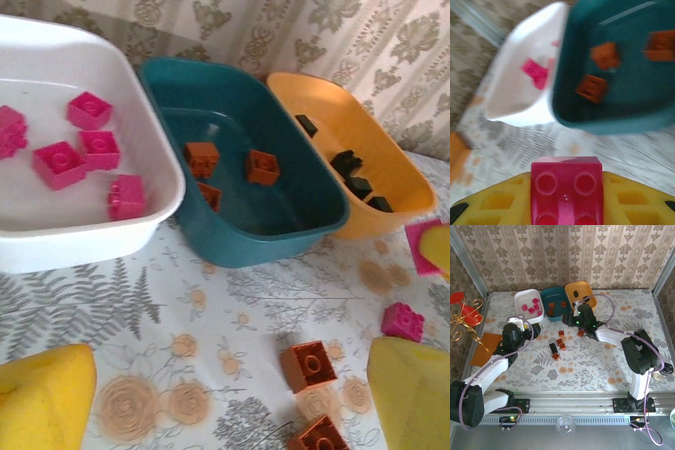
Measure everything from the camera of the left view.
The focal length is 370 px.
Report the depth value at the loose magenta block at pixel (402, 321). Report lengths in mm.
~345 mm
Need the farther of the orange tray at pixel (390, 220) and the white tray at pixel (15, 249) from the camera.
The orange tray
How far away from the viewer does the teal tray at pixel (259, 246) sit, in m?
~0.285 m
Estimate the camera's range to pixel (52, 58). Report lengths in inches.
~14.2 in
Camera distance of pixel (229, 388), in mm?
~265 mm
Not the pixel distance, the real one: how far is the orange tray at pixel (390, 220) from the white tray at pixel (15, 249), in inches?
~13.7 in
